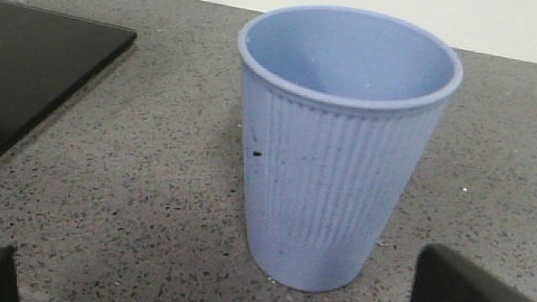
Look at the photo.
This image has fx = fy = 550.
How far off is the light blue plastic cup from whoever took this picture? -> About 17.3 cm
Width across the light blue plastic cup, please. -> About 6.7 cm
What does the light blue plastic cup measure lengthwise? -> About 11.8 cm
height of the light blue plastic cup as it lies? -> About 10.9 cm
